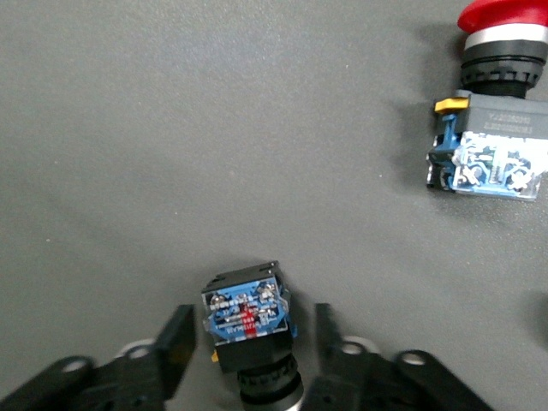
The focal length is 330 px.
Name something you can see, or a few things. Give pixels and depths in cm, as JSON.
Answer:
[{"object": "blue-bodied button", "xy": [246, 309], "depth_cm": 14.2}]

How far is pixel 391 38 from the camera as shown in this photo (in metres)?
0.153

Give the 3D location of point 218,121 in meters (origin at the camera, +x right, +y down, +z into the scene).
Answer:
(-0.028, -0.043, 0.160)

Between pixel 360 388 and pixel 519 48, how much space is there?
0.133 metres

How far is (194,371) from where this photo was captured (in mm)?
173

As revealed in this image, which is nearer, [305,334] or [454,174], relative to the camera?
[454,174]

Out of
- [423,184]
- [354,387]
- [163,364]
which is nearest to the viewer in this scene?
[354,387]

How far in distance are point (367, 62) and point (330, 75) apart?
18 millimetres

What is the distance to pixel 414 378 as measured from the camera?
0.319ft

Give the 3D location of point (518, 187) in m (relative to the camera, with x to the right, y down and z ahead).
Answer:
(0.096, -0.008, 0.131)

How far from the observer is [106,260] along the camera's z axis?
0.555ft

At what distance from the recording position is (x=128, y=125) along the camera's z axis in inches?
6.38

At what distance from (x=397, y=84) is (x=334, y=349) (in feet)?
0.395

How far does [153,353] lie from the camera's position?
11.6 cm

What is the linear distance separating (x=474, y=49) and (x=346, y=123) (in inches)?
2.28

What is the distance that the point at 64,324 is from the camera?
17.4 centimetres

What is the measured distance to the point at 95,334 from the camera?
0.173 meters

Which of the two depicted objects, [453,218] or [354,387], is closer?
[354,387]
